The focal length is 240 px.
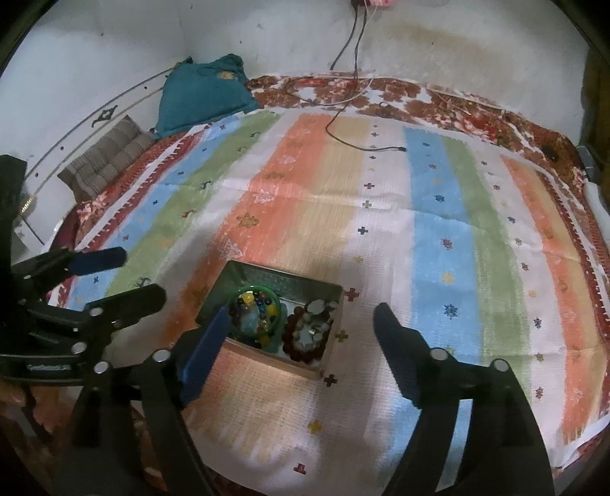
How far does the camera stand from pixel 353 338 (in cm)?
26.0

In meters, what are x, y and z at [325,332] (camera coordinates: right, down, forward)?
(0.024, 0.096, 0.261)

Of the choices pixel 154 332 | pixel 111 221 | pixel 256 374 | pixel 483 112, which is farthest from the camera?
pixel 483 112

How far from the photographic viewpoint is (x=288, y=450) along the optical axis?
0.172m

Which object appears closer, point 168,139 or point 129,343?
point 129,343

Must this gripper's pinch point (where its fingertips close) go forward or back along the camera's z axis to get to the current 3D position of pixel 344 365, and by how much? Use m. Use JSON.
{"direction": "forward", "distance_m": 0.111}

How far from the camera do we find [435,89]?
26.46 inches

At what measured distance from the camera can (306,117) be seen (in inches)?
25.00

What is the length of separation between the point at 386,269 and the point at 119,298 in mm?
306

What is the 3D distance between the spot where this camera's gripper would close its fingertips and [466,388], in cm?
9.2

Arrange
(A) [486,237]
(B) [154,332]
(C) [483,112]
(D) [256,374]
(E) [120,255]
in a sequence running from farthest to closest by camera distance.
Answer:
(C) [483,112]
(A) [486,237]
(B) [154,332]
(D) [256,374]
(E) [120,255]

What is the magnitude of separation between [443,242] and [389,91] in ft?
2.351

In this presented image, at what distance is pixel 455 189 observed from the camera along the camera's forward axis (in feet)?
1.334

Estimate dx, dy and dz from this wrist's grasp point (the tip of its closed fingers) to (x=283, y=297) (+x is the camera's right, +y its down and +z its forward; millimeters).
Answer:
(-29, 26, 174)

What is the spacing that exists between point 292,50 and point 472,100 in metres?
0.806

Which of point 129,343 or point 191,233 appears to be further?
point 191,233

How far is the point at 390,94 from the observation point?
0.703 m

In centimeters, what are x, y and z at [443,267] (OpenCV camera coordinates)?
(20.7, 2.6, 30.5)

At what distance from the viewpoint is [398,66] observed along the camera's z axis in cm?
69.2

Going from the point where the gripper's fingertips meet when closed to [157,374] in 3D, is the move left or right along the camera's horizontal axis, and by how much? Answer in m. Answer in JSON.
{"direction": "left", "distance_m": 0.055}

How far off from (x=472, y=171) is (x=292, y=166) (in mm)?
447

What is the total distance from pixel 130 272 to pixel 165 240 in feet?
0.304

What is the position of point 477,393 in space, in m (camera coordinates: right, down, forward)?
(0.066, 0.055, 0.058)

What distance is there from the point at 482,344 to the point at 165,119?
1.103m

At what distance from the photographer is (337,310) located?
23.2 centimetres

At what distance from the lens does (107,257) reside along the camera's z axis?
148 millimetres
